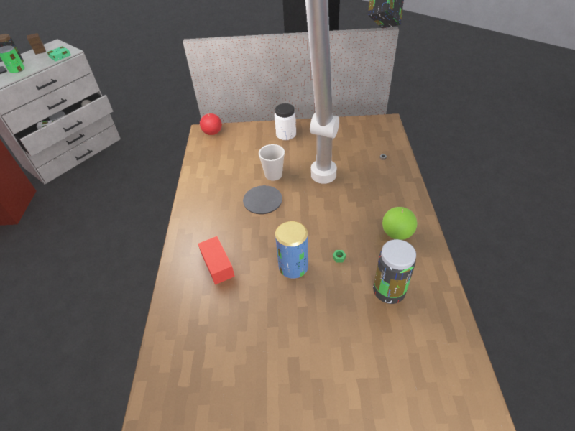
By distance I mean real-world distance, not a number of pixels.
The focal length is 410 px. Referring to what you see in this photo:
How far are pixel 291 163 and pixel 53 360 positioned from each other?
4.095 ft

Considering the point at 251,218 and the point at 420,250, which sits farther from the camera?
the point at 251,218

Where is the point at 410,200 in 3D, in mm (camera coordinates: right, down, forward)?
(313, -39, 1036)

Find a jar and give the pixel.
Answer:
(285, 121)

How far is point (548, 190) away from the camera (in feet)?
6.84

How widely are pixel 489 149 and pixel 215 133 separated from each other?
5.747 feet

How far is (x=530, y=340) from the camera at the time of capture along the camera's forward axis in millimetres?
1556

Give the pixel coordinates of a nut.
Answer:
(339, 258)

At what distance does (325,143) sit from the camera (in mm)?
1005

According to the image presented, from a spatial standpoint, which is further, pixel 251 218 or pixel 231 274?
pixel 251 218

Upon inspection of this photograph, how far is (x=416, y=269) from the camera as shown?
894 mm

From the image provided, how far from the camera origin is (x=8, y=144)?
2.27m

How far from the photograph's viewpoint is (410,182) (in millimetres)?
1078

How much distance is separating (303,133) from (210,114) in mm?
288

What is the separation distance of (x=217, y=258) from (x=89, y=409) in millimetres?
999

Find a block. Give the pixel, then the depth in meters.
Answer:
(216,260), 0.886 meters

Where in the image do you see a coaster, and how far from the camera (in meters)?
(262, 200), 1.055 meters

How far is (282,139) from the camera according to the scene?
1.22m

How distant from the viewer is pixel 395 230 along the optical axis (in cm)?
90.7

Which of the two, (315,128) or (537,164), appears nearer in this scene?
(315,128)

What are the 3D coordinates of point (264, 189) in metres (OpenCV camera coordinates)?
(-0.062, -0.068, 1.080)
